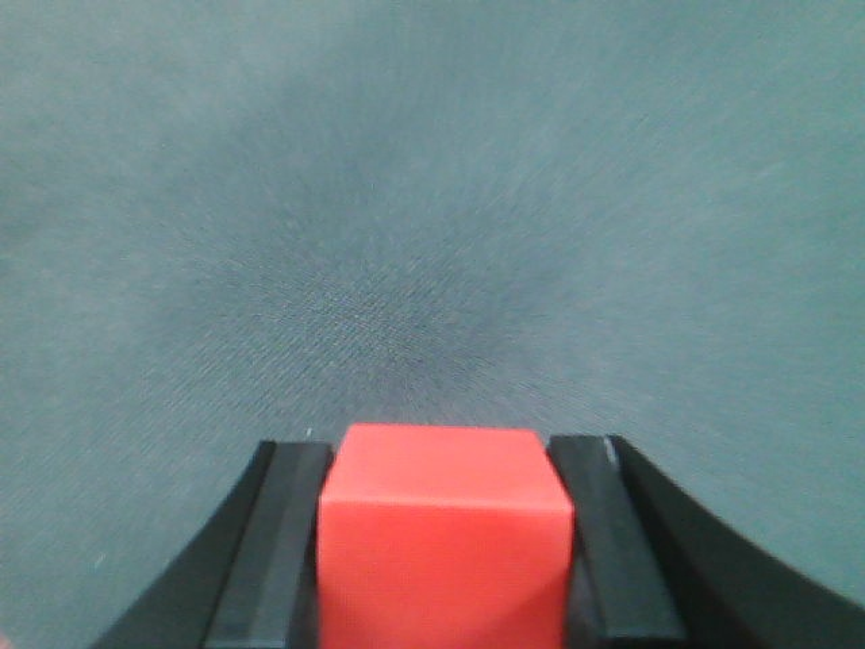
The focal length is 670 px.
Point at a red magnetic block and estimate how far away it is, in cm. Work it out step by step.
Pixel: (446, 523)
Endpoints: (318, 536), (572, 536)
Size in the image = 572 - 318 = 254 px
Actual size ≈ 3.4 cm
Distance = focal length · actual size / size in the image = 670 · 3.4 / 254 = 9.0 cm
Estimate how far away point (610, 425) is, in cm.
27.3
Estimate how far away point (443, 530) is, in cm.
9.0
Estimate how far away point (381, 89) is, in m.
0.321
